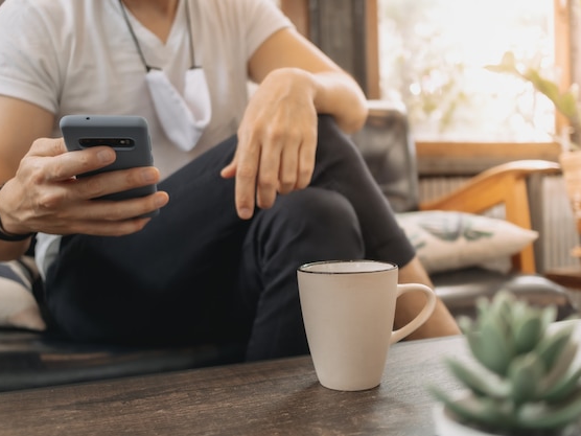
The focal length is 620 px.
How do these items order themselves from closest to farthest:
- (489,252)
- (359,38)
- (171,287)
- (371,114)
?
(171,287), (489,252), (371,114), (359,38)

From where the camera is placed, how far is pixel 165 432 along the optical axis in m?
0.45

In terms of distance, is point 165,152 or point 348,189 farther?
point 165,152

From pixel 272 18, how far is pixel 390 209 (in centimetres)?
61

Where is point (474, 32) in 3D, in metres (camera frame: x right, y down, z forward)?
(0.77, -0.77, 2.60)

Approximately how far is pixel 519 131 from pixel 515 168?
98 cm

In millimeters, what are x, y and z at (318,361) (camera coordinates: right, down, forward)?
(24, 124, 541)

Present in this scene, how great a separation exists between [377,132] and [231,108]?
0.73 metres

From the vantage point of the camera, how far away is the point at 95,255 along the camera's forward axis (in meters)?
0.90

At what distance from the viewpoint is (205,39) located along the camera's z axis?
1217 millimetres

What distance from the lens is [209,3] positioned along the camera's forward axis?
125cm

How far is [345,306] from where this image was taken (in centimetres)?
51

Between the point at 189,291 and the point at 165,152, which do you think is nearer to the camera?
the point at 189,291

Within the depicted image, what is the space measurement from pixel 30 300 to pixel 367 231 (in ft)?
1.94

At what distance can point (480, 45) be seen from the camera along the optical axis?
102 inches

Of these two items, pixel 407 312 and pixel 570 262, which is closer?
pixel 407 312

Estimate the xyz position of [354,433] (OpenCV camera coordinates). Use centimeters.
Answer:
(4, 15, 43)

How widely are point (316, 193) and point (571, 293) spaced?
6.68 ft

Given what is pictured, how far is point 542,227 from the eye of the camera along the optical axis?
1.87 meters

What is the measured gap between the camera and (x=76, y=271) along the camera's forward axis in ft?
3.01

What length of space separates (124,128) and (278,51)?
2.32 ft

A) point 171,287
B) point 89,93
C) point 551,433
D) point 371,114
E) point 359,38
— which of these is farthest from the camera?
point 359,38

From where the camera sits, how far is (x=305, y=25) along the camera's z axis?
2161 mm
